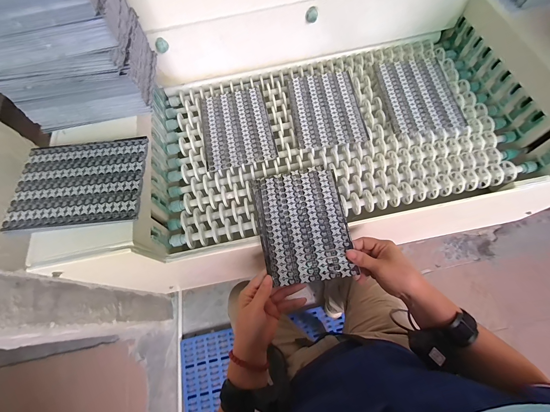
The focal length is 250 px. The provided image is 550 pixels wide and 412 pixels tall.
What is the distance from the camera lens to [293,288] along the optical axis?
40.3 cm

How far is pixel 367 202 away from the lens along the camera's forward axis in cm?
47.3

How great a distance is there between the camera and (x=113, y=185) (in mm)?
377

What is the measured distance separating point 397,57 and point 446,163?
30.4cm

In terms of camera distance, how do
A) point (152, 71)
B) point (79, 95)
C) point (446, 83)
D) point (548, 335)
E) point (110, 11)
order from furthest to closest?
1. point (548, 335)
2. point (446, 83)
3. point (152, 71)
4. point (79, 95)
5. point (110, 11)

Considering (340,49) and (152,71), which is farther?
(340,49)

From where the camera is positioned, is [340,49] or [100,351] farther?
[100,351]

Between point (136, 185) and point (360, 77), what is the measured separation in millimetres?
525

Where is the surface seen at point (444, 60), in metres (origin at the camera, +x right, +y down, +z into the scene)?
(0.394, -0.337, 0.584)

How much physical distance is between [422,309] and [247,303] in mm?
261

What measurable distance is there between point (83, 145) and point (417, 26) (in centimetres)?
72.8

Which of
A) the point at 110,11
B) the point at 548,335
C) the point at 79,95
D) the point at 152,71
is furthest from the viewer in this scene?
the point at 548,335

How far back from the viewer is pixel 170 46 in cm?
50.6

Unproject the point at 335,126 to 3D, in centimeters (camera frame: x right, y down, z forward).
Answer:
(12.5, -16.5, 52.0)

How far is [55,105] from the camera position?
410 mm

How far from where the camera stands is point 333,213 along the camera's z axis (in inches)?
17.34

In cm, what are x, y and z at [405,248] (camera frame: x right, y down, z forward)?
(70.0, 23.0, 135.4)

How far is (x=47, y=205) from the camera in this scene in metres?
0.373

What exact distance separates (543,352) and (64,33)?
1.976 meters

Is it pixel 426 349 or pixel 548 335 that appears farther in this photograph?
pixel 548 335

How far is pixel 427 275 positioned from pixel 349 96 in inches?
45.10

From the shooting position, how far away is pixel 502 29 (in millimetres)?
482

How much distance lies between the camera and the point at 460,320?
1.175 feet
